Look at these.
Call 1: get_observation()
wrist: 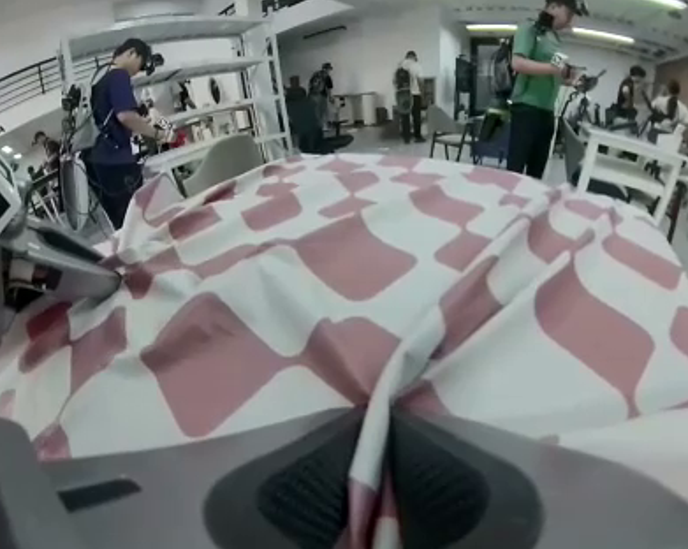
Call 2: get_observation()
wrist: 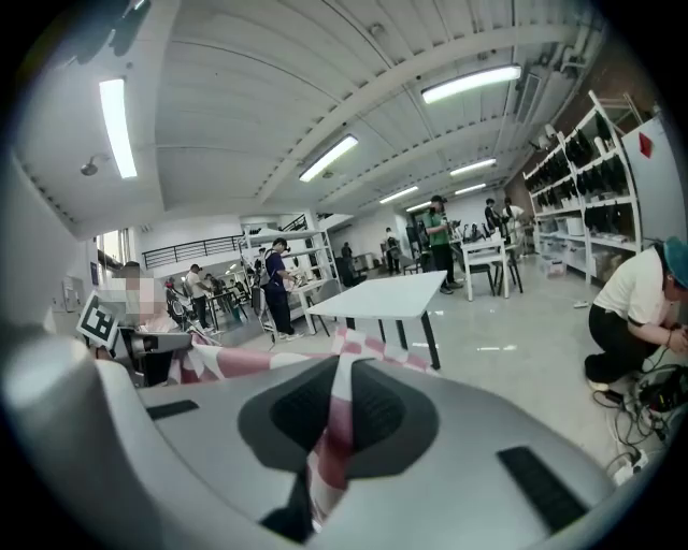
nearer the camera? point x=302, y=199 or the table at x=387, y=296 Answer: The table at x=387, y=296.
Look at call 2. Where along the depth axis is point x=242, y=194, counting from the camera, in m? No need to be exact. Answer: ~2.9 metres.
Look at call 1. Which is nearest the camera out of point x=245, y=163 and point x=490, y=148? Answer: Point x=245, y=163.
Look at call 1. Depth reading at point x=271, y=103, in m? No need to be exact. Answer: ~3.0 metres.
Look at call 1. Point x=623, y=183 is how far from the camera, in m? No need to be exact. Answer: ~1.0 metres.
